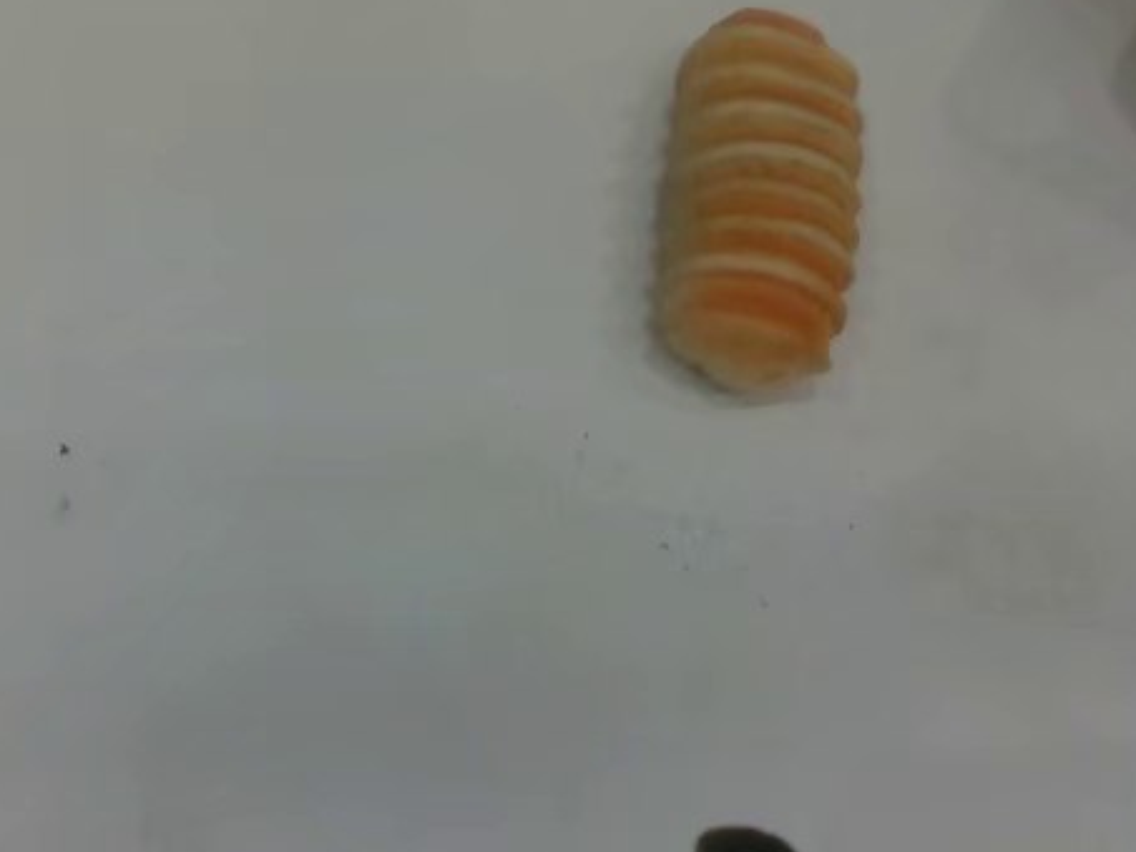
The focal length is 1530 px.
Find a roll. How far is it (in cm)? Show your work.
Pixel: (760, 199)
Edges: (659, 191), (861, 216)
Apparent size = √((861 − 659)² + (216 − 191)²) = 204 px
Physical size ≈ 6.7 cm
Distance from the camera = focal length × physical size / apparent size = 1530 × 6.7 / 204 = 50.2 cm
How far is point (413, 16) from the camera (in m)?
0.58
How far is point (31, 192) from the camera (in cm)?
54.4
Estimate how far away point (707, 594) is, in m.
0.48
